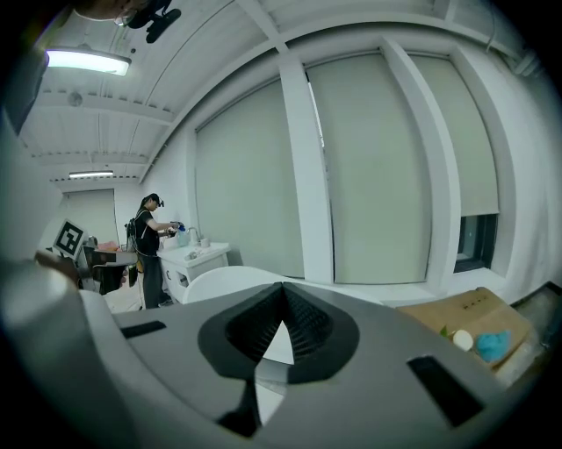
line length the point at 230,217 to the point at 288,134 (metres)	1.11
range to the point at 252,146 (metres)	1.30
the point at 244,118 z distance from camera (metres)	1.30
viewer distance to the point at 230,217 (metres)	1.54
